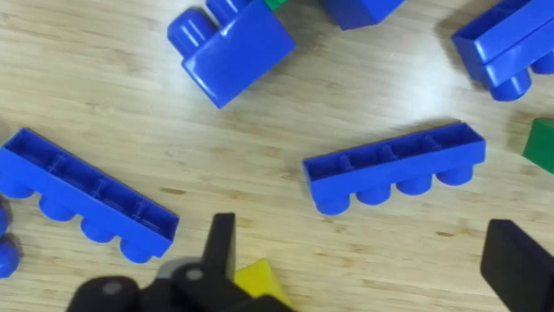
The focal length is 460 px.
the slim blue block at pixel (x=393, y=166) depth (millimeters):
323
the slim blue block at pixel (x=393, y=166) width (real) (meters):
0.041
